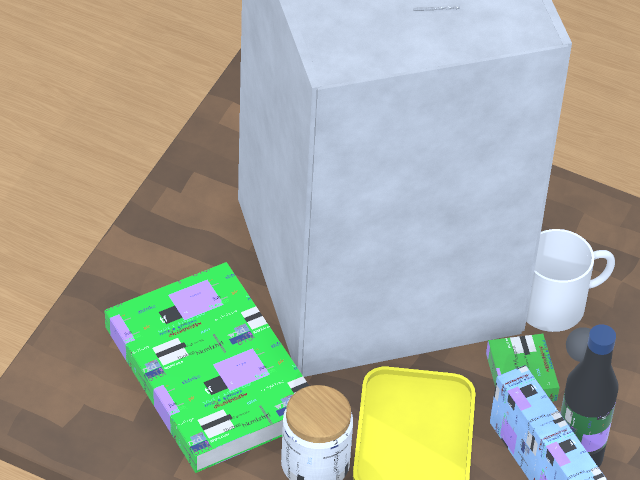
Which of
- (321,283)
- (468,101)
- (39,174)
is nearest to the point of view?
(468,101)

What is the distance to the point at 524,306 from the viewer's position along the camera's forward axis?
299.5cm

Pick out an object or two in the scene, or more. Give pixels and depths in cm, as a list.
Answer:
- book (207, 364): 294.5 cm
- bottle (592, 393): 279.0 cm

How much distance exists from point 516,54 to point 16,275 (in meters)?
1.738

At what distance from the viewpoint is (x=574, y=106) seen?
4503 millimetres

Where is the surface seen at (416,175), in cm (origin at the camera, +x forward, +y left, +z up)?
(274.8, -10.8, 7.2)

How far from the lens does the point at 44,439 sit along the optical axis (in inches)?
114.44

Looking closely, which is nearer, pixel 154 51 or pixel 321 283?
pixel 321 283

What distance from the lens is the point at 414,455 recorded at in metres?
2.909

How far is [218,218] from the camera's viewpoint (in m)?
3.140

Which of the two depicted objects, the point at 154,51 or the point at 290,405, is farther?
the point at 154,51

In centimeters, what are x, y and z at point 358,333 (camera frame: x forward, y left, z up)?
(294.4, -4.6, -11.2)

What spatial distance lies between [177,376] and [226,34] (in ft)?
5.726

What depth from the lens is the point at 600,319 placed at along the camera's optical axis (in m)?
3.057

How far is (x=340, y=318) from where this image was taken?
2.912m

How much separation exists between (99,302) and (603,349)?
66.5cm

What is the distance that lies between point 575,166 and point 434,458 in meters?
1.584

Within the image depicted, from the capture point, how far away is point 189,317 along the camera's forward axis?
2.990 metres
